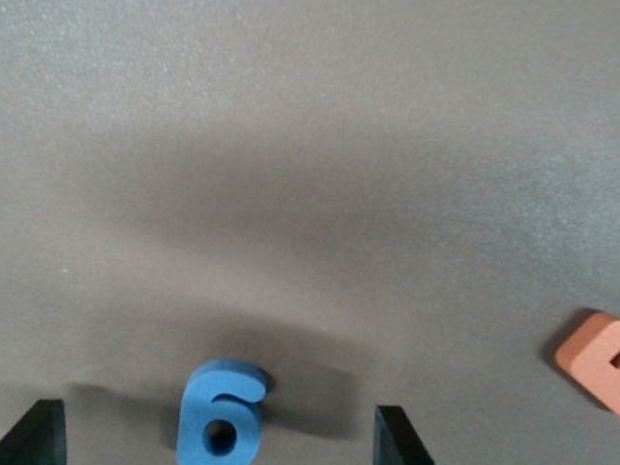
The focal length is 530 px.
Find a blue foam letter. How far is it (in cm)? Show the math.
Location: (219, 415)
Edge pixels: (180, 412), (259, 421)
Size in pixels = √((259 - 180)² + (421 - 412)²) = 80 px
Real size ≈ 2.3 cm
Distance = focal length · real size / size in pixels = 530 · 2.3 / 80 = 15.2 cm
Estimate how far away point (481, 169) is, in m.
0.141
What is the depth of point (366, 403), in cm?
15.5
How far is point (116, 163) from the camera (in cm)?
14.1
